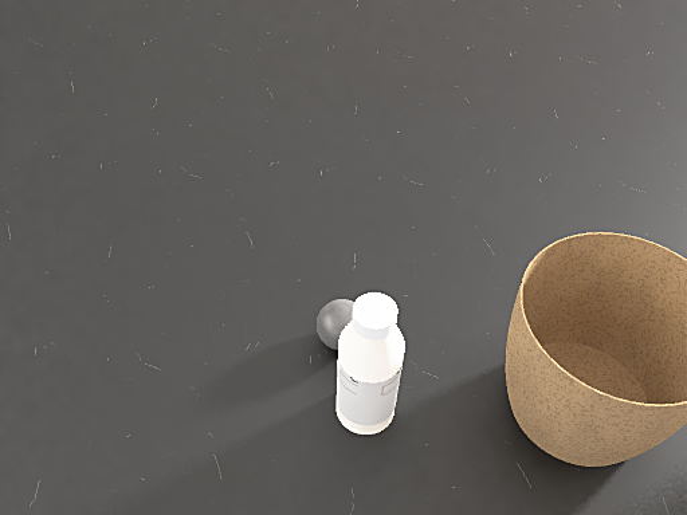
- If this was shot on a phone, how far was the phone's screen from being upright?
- Roughly 49 degrees.
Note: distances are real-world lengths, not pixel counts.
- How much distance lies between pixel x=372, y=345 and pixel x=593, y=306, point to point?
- Roughly 21.9 centimeters.
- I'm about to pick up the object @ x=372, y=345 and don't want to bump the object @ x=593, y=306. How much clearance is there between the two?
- Roughly 7.8 centimeters.
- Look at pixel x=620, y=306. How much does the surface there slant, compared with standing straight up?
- Roughly 9 degrees.
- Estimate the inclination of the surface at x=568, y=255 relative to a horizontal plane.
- Roughly 89 degrees.
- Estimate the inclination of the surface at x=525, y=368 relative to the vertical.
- Roughly 3 degrees.
